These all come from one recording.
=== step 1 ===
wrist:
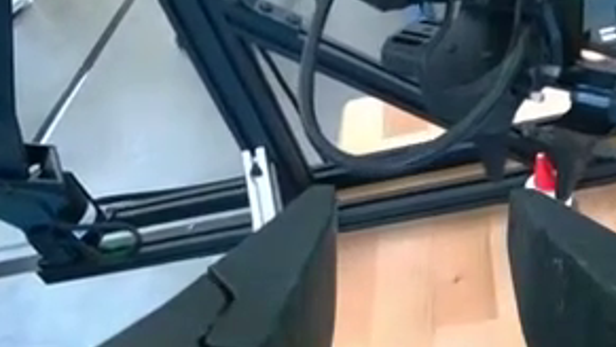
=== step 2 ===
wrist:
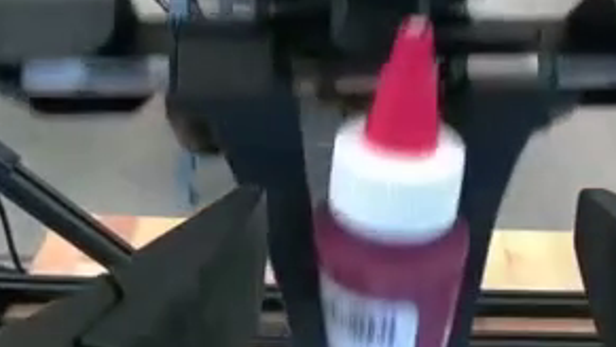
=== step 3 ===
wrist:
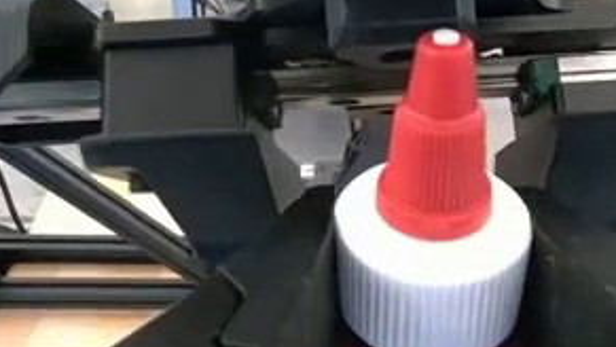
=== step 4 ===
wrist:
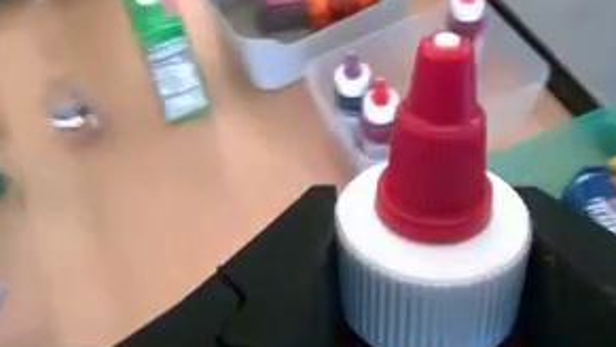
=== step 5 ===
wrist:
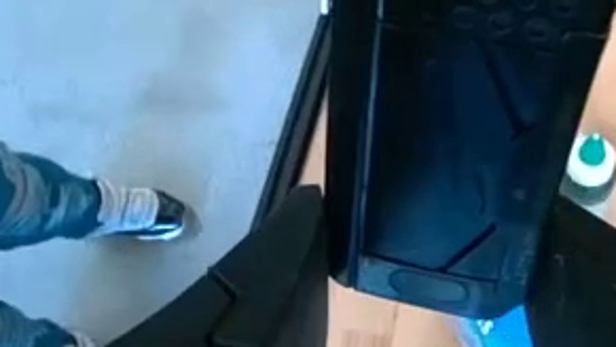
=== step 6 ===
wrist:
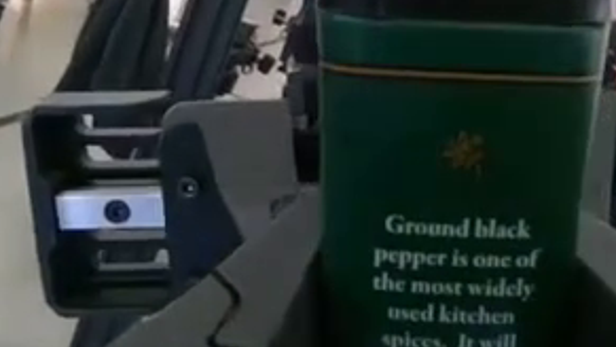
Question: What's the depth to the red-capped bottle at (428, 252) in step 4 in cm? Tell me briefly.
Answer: Estimated at 8.6 cm.

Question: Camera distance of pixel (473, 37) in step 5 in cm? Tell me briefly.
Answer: It's about 7.2 cm away.

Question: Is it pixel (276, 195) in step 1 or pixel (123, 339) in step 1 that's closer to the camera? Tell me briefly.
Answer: Should be pixel (123, 339) in step 1.

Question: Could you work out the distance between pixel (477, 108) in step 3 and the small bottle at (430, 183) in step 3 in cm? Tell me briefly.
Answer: Roughly 1.1 cm in a straight line.

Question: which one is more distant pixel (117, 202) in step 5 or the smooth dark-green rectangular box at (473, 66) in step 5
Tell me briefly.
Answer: That's pixel (117, 202) in step 5.

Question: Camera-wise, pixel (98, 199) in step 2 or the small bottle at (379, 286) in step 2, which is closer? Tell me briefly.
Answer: The small bottle at (379, 286) in step 2 is in front.

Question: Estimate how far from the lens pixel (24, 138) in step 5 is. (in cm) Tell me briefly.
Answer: About 173.5 cm from the camera.

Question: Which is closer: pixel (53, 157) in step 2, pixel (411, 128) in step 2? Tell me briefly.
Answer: Pixel (411, 128) in step 2 is nearer.

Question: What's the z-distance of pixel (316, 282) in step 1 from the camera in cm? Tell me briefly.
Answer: Maybe 8.4 cm.

